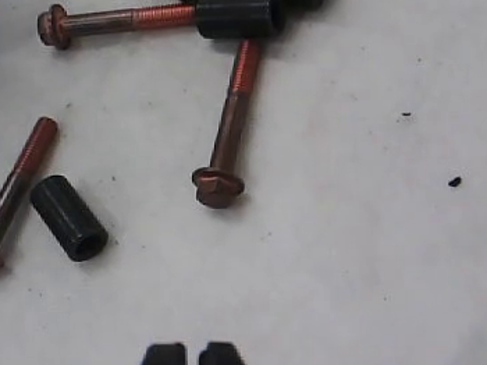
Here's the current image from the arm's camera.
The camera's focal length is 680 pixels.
[request] Report the longest visible dimension of the lone sleeve located at x=71, y=219. Answer in meters. No need to be exact.
[reply] 0.04
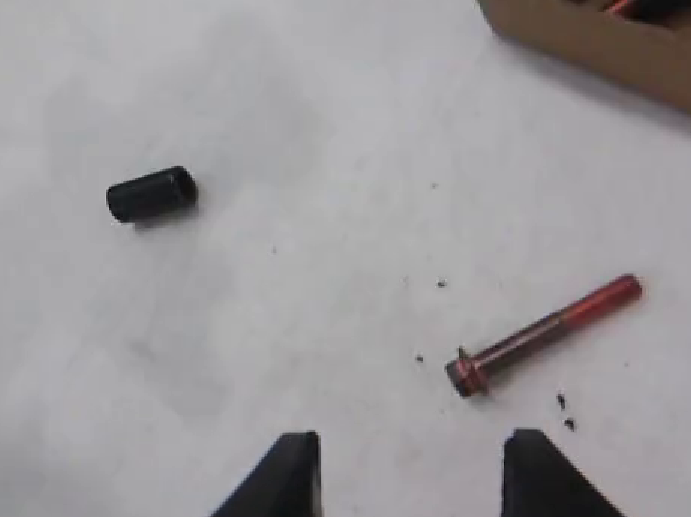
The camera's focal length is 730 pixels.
[request] Report the longest visible dimension of the sleeve located at x=153, y=197. Answer in meters. No need to be exact.
[reply] 0.04
